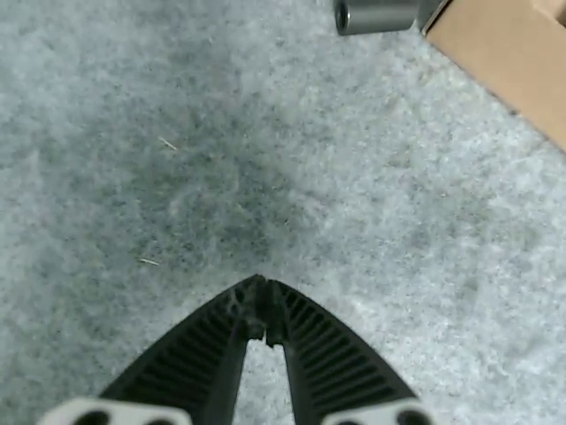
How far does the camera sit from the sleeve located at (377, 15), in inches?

7.2 in

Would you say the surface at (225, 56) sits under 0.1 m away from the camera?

No

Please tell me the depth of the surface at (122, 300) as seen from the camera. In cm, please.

15.1 cm

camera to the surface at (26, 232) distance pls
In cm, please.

15.1 cm

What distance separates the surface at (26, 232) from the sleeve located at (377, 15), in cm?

17.3 cm

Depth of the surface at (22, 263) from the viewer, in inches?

5.9 in

